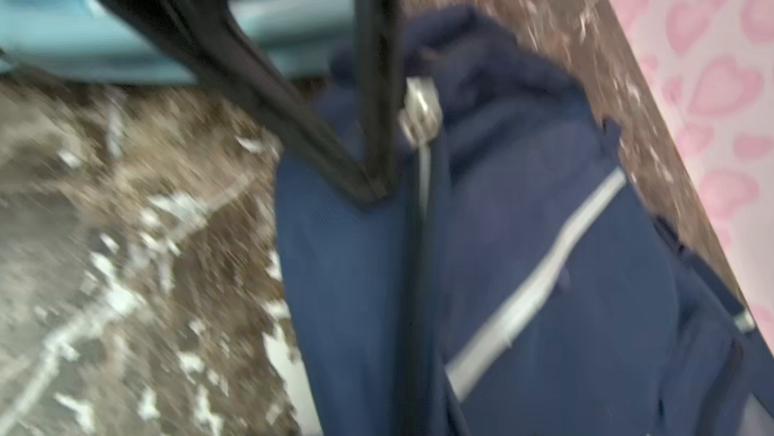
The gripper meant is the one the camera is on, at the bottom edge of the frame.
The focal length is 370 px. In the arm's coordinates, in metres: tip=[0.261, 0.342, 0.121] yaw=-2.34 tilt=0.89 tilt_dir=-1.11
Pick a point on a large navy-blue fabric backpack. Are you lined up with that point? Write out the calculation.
Large navy-blue fabric backpack: pixel (595, 363)
Spot straight below the gripper: (298, 397)
Error right in the picture: about 0.142 m
Error up in the picture: about 0.018 m
Picture right, in the arm's axes = (cos(yaw), sin(yaw)) = (cos(-2.34), sin(-2.34)) = (-0.696, -0.718)
Picture up, in the arm's axes = (-sin(yaw), cos(yaw)) = (0.718, -0.696)
Move = error right * picture right + error up * picture up = 0.142 * (-0.696, -0.718) + 0.018 * (0.718, -0.696) = (-0.086, -0.114) m
Target = tip + move = (0.261, 0.342) + (-0.086, -0.114) = (0.175, 0.228) m
Length of the move = sqrt((-0.086)^2 + (-0.114)^2) = 0.143 m
Lined up (within 0.02 m)? 0.143 >= 0.02, so no
